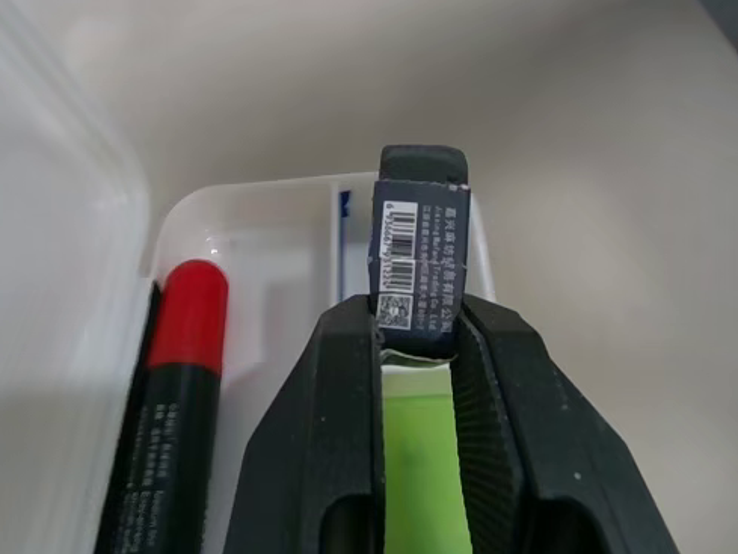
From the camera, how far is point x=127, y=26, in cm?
The depth is 22.7 centimetres.
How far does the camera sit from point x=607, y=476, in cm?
6.2 centimetres from the camera.
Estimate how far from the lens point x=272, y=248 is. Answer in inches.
Depth: 6.3 inches.
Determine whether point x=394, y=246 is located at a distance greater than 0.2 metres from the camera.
No
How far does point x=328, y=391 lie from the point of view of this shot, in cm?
Somewhere near 7.0 centimetres.
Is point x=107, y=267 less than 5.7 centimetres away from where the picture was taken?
No
